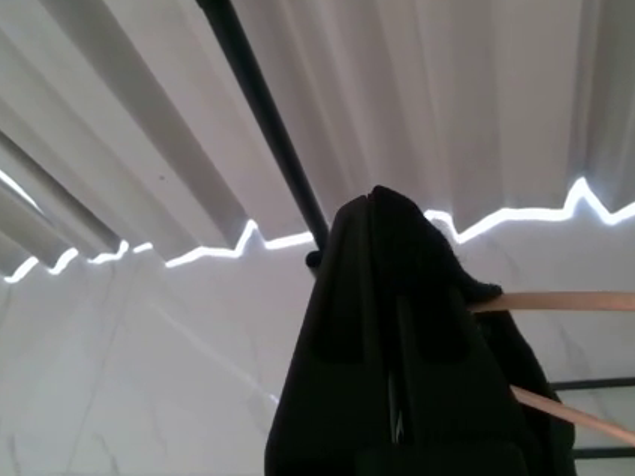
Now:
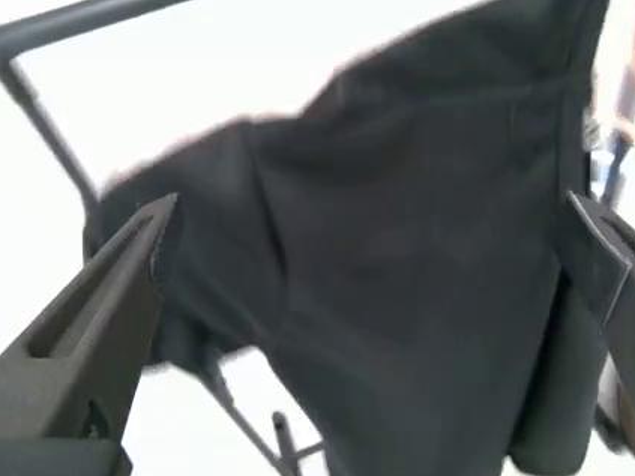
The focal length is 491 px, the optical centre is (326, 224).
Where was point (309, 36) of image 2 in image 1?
out of view
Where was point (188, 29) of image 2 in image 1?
out of view
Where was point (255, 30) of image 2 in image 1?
out of view
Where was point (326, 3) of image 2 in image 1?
out of view
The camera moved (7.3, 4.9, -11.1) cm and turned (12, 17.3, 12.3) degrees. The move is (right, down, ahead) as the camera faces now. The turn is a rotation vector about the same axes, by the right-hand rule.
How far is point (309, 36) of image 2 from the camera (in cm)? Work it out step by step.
Match in image 1: out of view, so can't triangulate
Estimated depth ≈ 98.9 cm
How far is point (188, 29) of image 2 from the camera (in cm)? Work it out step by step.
Match in image 1: out of view, so can't triangulate
Estimated depth ≈ 91.3 cm
